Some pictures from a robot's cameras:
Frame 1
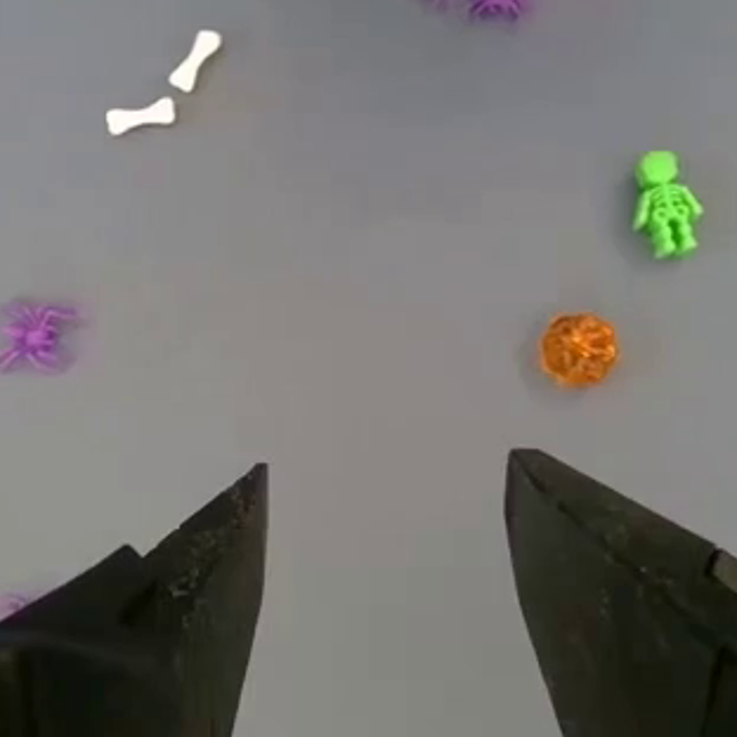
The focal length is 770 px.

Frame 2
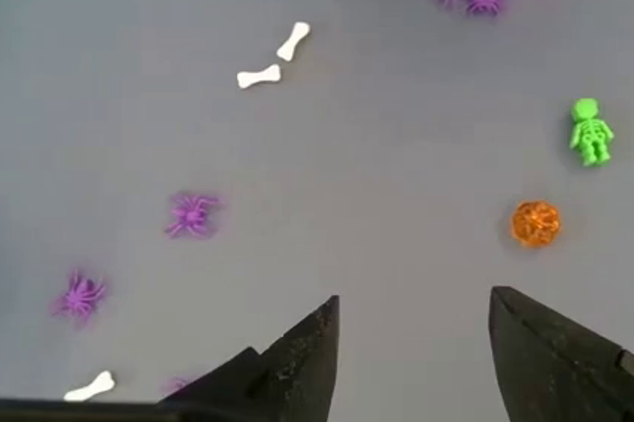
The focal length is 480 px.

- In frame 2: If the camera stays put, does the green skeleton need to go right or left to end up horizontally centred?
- Left.
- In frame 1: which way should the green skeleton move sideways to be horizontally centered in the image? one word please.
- Left.
